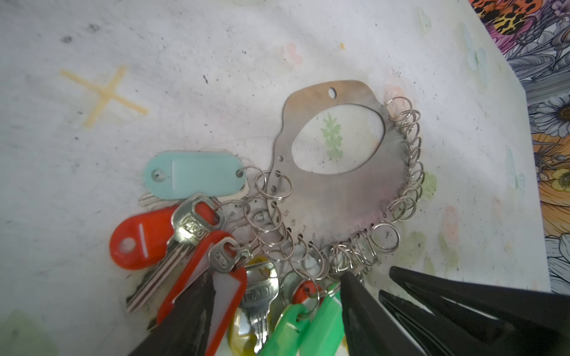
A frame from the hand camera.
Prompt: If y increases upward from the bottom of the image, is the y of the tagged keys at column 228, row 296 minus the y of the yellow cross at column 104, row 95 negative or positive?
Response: Negative.

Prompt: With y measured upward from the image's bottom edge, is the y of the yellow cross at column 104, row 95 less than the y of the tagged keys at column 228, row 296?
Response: No.

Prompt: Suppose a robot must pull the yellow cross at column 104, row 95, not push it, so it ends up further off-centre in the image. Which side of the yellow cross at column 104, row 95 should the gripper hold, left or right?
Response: Left.

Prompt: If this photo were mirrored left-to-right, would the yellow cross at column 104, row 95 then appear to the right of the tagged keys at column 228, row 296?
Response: Yes.

